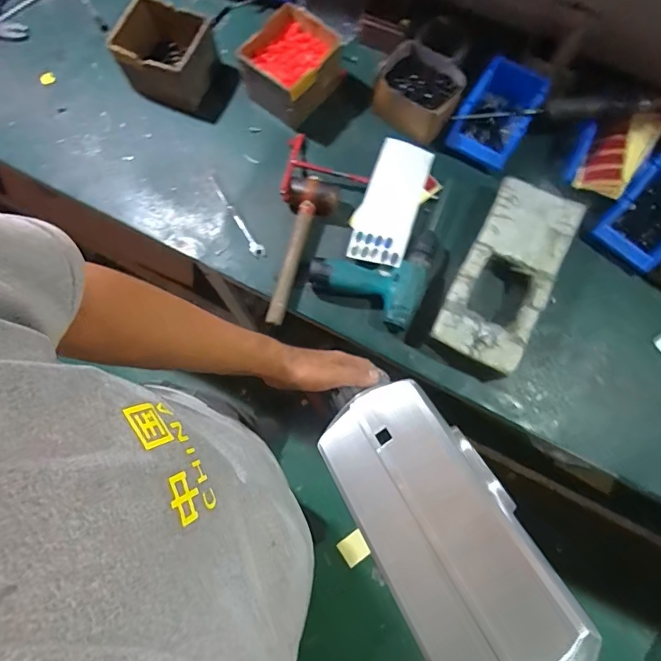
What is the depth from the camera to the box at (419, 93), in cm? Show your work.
Opposite edges: (441, 54), (393, 128)
True size across the line of sight ≈ 16.4 cm
Size in the image = sqrt((441 - 393)^2 + (128 - 54)^2) = 88 px
Focal length ≈ 450 px
Depth = focal length * true size / size in the image = 450 * 16.4 / 88 = 83.9 cm
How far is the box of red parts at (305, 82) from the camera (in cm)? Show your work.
Opposite edges: (328, 26), (254, 102)
True size across the line of sight ≈ 19.8 cm
Size in the image = sqrt((328 - 254)^2 + (102 - 26)^2) = 106 px
Depth = focal length * true size / size in the image = 450 * 19.8 / 106 = 84.1 cm
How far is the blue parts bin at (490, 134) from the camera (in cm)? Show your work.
Opposite edges: (524, 66), (468, 159)
True size across the line of sight ≈ 20.4 cm
Size in the image = sqrt((524 - 468)^2 + (159 - 66)^2) = 109 px
Depth = focal length * true size / size in the image = 450 * 20.4 / 109 = 84.2 cm
